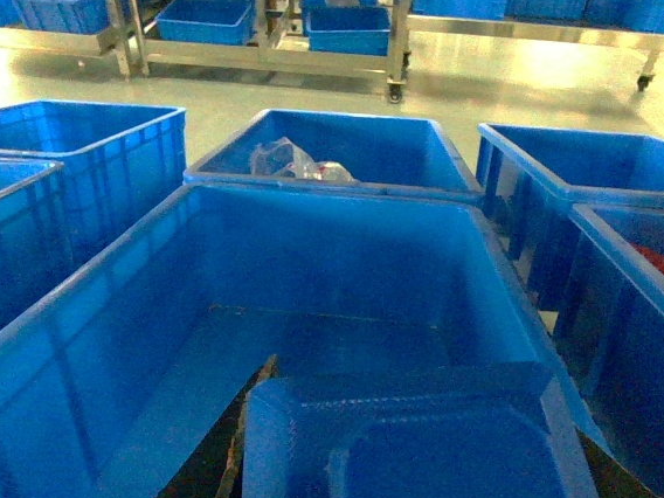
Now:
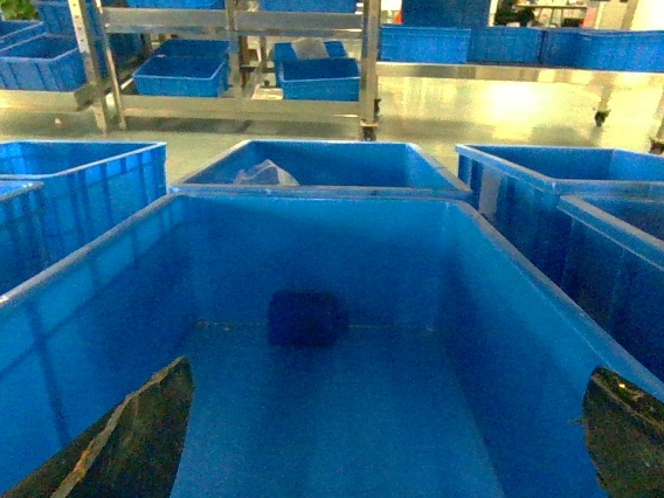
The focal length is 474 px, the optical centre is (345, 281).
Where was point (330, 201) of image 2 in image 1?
[341, 199]
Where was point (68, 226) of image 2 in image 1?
[87, 201]
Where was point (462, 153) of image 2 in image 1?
[484, 135]
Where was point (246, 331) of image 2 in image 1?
[255, 318]
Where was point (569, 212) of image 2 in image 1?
[579, 224]
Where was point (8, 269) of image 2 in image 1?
[32, 250]
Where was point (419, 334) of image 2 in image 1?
[421, 331]
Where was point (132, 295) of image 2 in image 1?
[146, 293]
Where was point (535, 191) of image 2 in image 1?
[550, 195]
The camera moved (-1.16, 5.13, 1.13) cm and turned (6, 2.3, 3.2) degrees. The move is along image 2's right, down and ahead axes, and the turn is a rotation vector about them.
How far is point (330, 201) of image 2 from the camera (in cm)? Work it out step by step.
Same point in image 1: (341, 199)
Lens distortion: small
Corrected for the turn = (341, 199) rotated by (-6, -2.3, -3.2) degrees = (319, 250)
Parallax in y = 250 - 201 = 49 px
Pixels from centre = 250 - 281 = -31 px
Depth = (focal length × move down - pixels from centre × move ahead) / parallax = (474 × 5.13 - (-31) × 1.13) / 49 = (2431.62 - (-35.03)) / 49 = 2466.65 / 49 = 50.3 cm
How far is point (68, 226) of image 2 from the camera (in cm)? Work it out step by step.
Same point in image 1: (87, 201)
Lens distortion: small
Corrected for the turn = (87, 201) rotated by (-6, -2.3, -3.2) degrees = (62, 265)
Parallax in y = 265 - 226 = 39 px
Pixels from centre = 265 - 281 = -16 px
Depth = (focal length × move down - pixels from centre × move ahead) / parallax = (474 × 5.13 - (-16) × 1.13) / 39 = (2431.62 - (-18.08)) / 39 = 2449.7 / 39 = 62.8 cm
